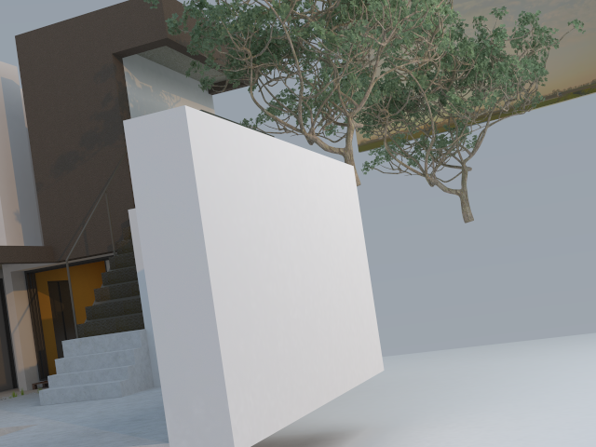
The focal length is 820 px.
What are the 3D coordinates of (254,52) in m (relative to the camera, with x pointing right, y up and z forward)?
(-0.61, 2.39, 11.72)

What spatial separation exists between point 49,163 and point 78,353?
413 centimetres

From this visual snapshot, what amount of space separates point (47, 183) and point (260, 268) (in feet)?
26.1

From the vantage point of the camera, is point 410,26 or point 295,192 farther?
point 410,26

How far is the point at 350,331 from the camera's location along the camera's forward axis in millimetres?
8308

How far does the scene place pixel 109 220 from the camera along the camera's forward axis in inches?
470

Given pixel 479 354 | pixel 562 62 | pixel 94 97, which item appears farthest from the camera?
pixel 562 62

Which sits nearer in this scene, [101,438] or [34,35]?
[101,438]

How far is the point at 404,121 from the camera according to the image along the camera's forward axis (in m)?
17.5

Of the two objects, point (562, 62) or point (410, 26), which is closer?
point (410, 26)

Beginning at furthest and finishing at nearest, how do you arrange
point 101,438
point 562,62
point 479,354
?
1. point 562,62
2. point 479,354
3. point 101,438

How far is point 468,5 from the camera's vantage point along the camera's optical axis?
895 inches

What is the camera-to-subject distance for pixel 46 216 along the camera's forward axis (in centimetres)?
1323

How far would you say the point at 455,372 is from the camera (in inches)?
532

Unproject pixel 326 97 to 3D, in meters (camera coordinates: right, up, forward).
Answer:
(0.40, 1.81, 12.01)

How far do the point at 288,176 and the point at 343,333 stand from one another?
5.79 ft

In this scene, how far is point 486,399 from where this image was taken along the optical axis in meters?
10.2

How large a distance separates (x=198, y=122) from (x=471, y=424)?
15.9 feet

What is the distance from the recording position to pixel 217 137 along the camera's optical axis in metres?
5.97

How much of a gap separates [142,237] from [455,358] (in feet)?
36.1

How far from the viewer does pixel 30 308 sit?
14089mm

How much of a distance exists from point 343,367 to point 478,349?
9485 millimetres

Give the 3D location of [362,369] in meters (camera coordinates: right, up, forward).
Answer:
(0.67, -1.52, 8.50)
